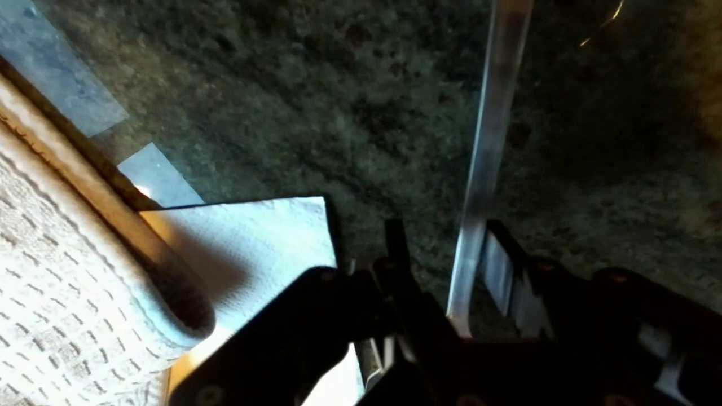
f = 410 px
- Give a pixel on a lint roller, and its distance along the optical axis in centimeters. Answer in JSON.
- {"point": null, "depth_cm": null}
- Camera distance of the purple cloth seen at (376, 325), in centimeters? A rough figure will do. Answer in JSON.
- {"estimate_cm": null}
- What's the z-distance of the slim strip seen at (492, 141) from the camera, in centimeters? A rough figure will do. Answer in JSON.
- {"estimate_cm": 15}
- the surface at (185, 262) or the surface at (689, 26) nearer to camera
Answer in JSON.
- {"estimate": "surface at (689, 26)"}
